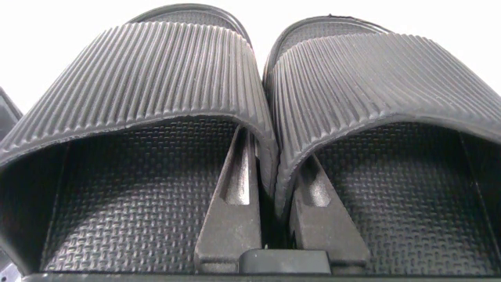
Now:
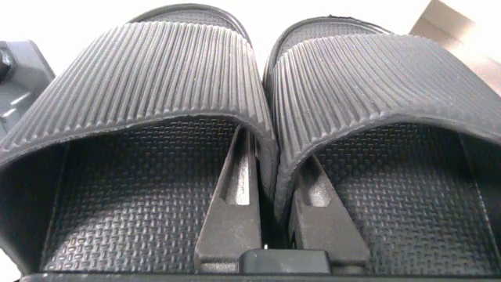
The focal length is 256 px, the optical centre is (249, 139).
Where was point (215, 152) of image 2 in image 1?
moved
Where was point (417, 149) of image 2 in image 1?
moved
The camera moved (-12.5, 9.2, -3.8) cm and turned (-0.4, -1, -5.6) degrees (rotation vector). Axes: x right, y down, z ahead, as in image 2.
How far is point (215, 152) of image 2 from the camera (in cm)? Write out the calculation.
Match in image 1: it moved, so can't triangulate
Depth ≈ 11.1 cm
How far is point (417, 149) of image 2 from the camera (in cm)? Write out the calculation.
Match in image 1: it moved, so can't triangulate
Depth ≈ 11.8 cm
